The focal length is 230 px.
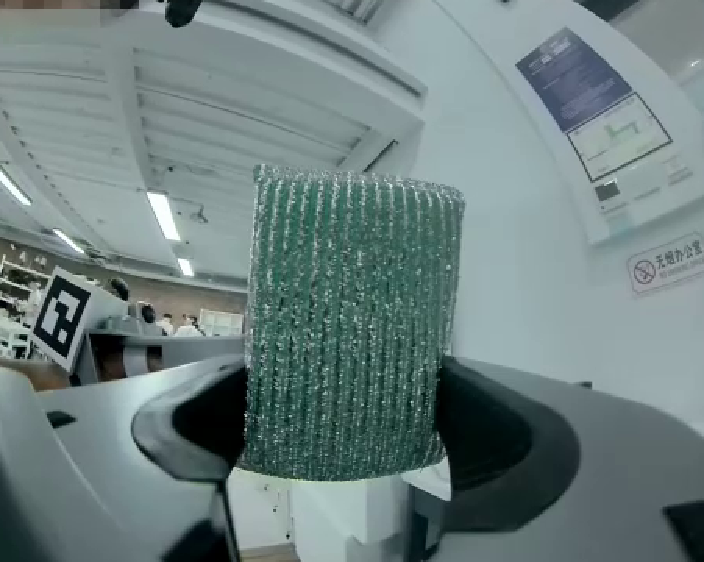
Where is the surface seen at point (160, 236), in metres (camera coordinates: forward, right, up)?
(2.754, -2.749, 0.538)

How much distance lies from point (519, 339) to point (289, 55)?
5.287 feet

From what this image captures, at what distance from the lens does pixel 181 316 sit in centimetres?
420.0

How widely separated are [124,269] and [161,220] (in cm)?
261.6

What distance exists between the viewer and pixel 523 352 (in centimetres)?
73.1

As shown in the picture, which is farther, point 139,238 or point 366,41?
point 139,238

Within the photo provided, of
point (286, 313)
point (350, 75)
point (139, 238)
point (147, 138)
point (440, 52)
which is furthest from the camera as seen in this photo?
point (139, 238)

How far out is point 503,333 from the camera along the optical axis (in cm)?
80.5

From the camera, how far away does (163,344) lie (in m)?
0.132

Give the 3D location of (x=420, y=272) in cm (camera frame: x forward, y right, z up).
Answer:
(10.4, 3.1, 0.3)

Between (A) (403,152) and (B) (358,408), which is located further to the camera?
(A) (403,152)

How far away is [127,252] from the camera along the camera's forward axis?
3201 mm

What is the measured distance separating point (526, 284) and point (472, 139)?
0.739 metres

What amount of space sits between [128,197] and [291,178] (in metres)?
3.099

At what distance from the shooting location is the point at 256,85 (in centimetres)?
115.2

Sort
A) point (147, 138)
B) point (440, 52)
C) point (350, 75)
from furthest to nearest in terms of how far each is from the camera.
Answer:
point (147, 138), point (440, 52), point (350, 75)

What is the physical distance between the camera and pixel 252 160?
71.73 inches

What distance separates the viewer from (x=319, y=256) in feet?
0.326

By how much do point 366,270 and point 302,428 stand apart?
76mm

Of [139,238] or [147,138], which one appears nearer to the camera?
[147,138]

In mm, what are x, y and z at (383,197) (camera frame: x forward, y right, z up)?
(99, 14, 36)

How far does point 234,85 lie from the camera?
3.681ft
